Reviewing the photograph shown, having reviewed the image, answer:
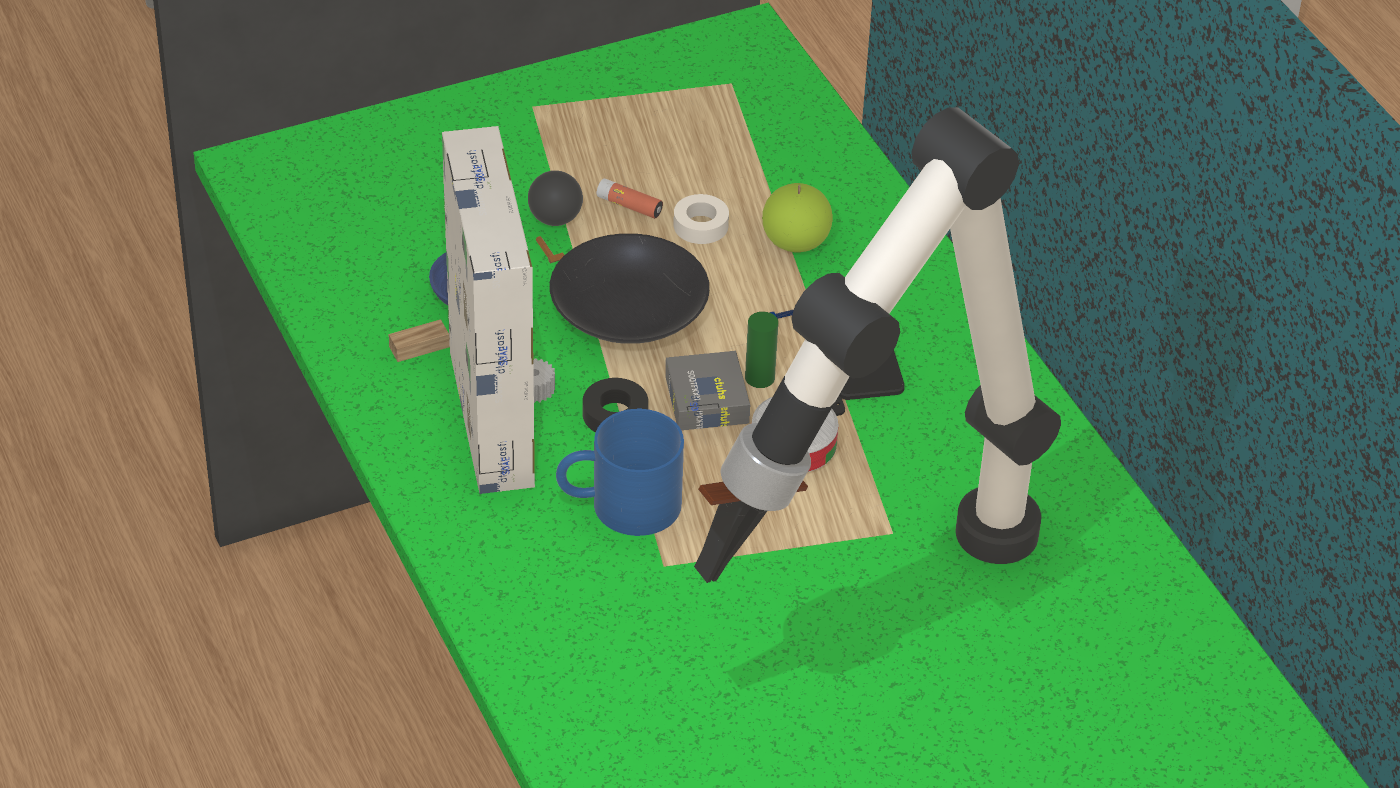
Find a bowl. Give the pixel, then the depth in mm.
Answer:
(629, 288), 3269 mm

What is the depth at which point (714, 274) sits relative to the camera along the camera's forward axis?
329.4 centimetres

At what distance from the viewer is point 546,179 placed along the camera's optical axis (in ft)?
10.851

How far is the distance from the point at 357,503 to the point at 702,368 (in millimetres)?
927

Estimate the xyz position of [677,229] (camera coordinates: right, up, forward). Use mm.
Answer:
(-24, 174, 3332)

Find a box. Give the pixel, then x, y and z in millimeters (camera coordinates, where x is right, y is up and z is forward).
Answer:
(489, 308), at (-193, 78, 2890)

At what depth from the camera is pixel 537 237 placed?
331.8 centimetres

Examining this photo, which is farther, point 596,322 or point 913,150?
point 596,322

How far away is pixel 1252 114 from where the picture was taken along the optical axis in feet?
9.766

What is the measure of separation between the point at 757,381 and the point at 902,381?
146 mm

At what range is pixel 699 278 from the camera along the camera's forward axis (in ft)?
10.668

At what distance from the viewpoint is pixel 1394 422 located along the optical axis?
113.97 inches

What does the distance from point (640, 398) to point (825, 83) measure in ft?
1.854

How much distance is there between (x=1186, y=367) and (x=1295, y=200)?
1.104 feet

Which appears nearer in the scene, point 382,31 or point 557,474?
point 557,474

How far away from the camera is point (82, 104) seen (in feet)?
14.785

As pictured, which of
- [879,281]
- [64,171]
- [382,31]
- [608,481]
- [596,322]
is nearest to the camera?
[879,281]

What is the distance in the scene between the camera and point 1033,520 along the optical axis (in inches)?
118.34

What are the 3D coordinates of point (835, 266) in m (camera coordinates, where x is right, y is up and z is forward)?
(0.142, 0.134, 3.309)
